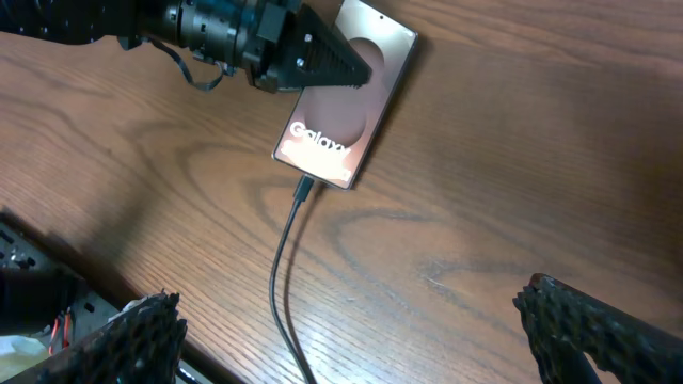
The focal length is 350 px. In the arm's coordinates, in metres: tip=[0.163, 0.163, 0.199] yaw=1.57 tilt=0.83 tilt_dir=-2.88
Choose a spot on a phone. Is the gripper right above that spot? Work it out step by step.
Phone: at (333, 126)
Where the gripper would land: (407, 320)
Error right in the picture ~ -0.055 m
Error up in the picture ~ 0.169 m
Picture right, in the arm's axes = (cos(yaw), sin(yaw)) = (cos(1.57), sin(1.57)) = (0.001, 1.000)
Picture up, in the arm's axes = (-sin(yaw), cos(yaw)) = (-1.000, 0.001)
Move = error right * picture right + error up * picture up = -0.055 * (0.001, 1.000) + 0.169 * (-1.000, 0.001) = (-0.169, -0.055) m
Target = tip + move = (0.163, 0.163) + (-0.169, -0.055) = (-0.006, 0.108) m
Distance to move = sqrt((-0.169)**2 + (-0.055)**2) = 0.178 m
Lined up (within 0.02 m)? 0.178 >= 0.02, so no
